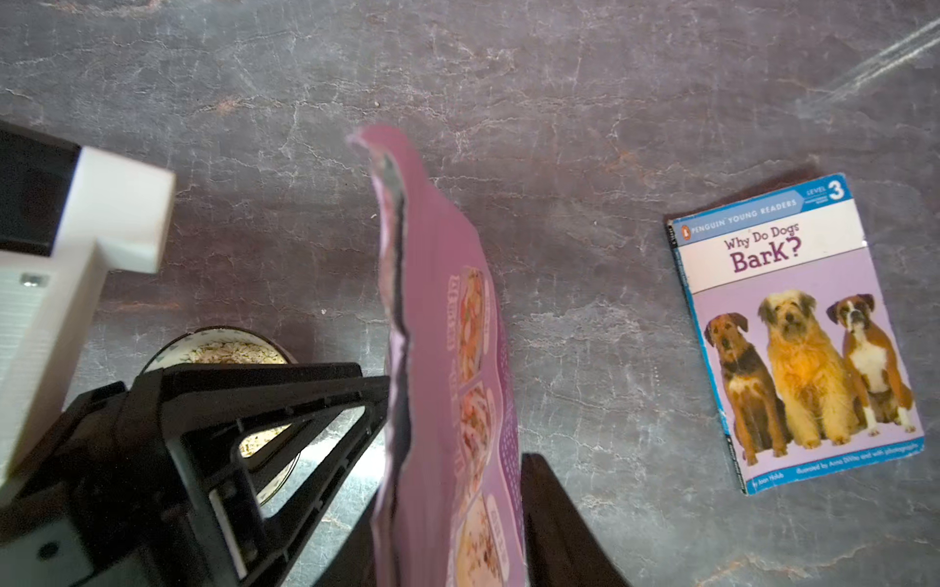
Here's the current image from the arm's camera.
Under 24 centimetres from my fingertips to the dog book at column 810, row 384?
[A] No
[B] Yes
[A]
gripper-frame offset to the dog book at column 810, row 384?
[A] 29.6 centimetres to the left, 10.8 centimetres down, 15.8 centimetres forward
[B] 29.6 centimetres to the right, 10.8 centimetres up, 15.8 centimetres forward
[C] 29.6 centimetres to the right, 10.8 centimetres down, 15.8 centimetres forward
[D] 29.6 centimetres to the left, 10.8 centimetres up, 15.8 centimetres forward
[C]
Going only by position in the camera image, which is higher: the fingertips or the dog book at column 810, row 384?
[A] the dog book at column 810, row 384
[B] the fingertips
[A]
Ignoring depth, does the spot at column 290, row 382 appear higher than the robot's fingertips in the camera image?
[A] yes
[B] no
[A]
